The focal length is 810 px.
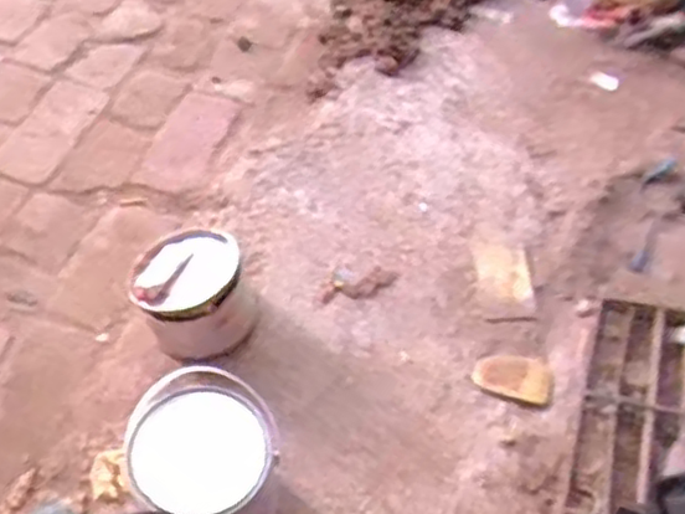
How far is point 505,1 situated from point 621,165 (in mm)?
417

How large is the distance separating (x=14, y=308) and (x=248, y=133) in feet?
1.54

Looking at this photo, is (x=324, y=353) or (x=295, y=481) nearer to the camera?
(x=295, y=481)

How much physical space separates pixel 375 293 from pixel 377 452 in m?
0.23

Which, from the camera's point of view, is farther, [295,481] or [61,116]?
[61,116]

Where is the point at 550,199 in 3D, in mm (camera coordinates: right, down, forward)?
(314, -87, 1246)

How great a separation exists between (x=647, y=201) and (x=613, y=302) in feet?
0.73

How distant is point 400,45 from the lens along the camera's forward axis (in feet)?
4.69

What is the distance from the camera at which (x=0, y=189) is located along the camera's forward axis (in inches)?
48.52

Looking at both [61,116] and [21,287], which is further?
[61,116]

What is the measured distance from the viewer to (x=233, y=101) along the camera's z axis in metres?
1.37

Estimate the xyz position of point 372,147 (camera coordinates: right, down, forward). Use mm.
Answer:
(48, -175, 1298)

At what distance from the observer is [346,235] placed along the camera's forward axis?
1.20 metres

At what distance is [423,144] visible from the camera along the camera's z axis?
1318 millimetres

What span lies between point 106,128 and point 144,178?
12.9cm

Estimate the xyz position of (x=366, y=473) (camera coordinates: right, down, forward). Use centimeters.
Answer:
(2.9, 26.3, 99.0)

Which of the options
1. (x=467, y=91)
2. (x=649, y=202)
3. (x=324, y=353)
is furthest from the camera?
(x=467, y=91)

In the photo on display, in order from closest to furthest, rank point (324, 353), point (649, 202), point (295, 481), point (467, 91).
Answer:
1. point (295, 481)
2. point (324, 353)
3. point (649, 202)
4. point (467, 91)

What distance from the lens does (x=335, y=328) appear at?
1.11 m

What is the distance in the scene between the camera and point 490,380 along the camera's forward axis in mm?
1066

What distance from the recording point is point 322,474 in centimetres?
98.2

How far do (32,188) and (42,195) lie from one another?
0.02 meters

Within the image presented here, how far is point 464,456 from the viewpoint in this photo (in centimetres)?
101.0
